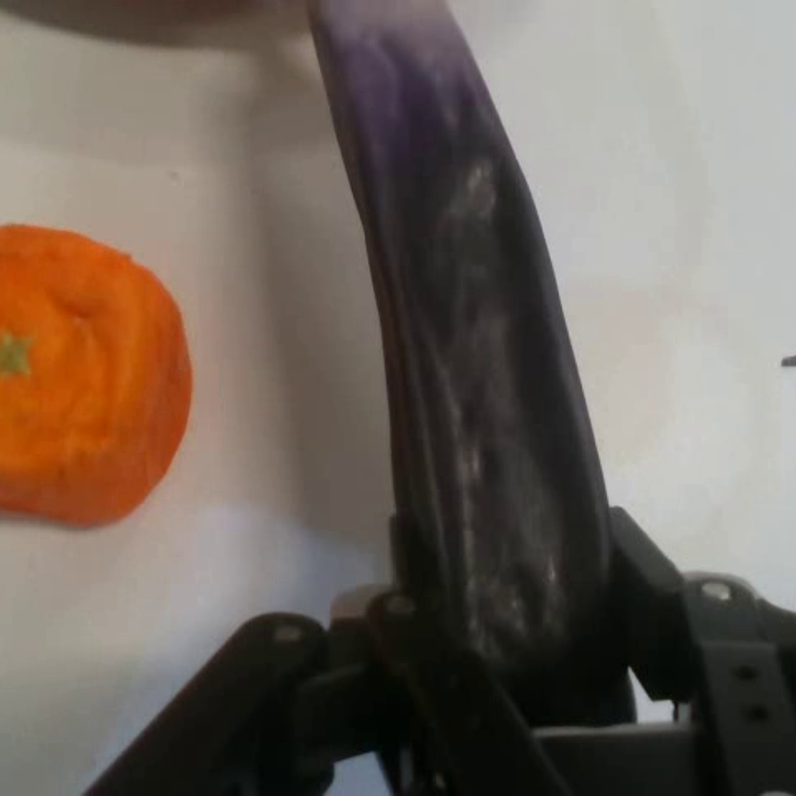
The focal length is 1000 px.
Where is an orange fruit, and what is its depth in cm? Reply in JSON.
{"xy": [42, 397], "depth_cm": 19.4}
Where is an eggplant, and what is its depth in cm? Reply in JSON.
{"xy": [480, 417], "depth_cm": 16.9}
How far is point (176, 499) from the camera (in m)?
0.24
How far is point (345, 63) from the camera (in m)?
0.19
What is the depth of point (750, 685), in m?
0.11
